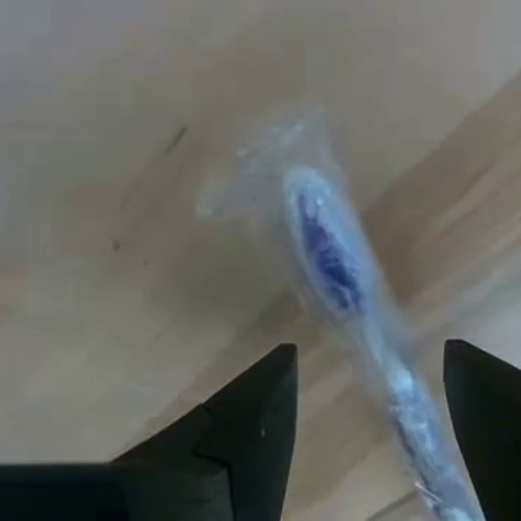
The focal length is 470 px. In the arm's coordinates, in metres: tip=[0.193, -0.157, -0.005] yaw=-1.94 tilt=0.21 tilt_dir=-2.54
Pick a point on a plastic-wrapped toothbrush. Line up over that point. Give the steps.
Plastic-wrapped toothbrush: pixel (304, 216)
Going straight down, the gripper lands at: (364, 320)
Error right in the image ≈ -0.015 m
Error up in the image ≈ 0.030 m
Image right, in the arm's axes = (cos(yaw), sin(yaw)) = (cos(-1.94), sin(-1.94)) = (-0.361, -0.933)
Image up, in the arm's axes = (-sin(yaw), cos(yaw)) = (0.933, -0.361)
Move = error right × image right + error up × image up = -0.015 × (-0.361, -0.933) + 0.030 × (0.933, -0.361) = (0.033, 0.003) m
Target = tip + move = (0.193, -0.157) + (0.033, 0.003) = (0.226, -0.154) m
Distance to move = √(0.033² + 0.003²) = 0.033 m
Lined up before moving (within 0.02 m)? 0.033 ≥ 0.02, so no
